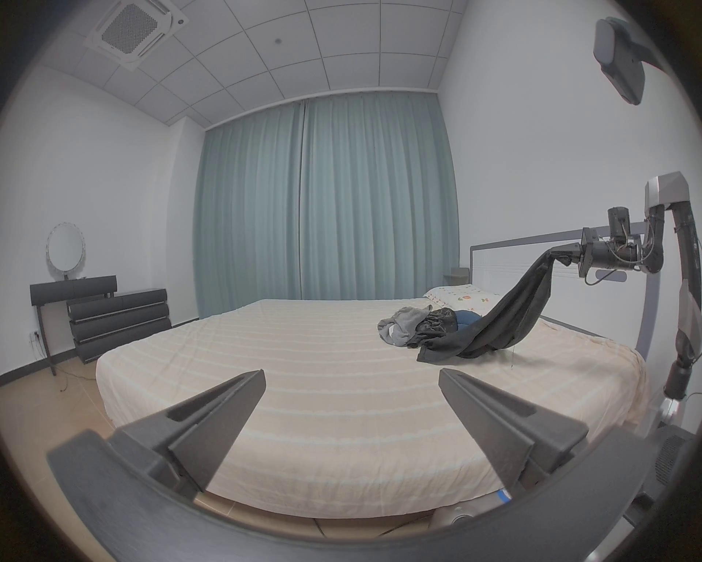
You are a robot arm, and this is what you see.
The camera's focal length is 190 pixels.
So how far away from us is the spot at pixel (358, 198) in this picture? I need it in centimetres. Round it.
187
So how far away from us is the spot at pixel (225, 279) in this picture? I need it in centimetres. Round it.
210
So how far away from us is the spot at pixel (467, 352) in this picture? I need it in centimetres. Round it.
52
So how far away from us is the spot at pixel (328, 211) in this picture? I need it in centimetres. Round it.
191
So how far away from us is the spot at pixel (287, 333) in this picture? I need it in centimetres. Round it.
82
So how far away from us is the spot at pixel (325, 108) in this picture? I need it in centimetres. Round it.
181
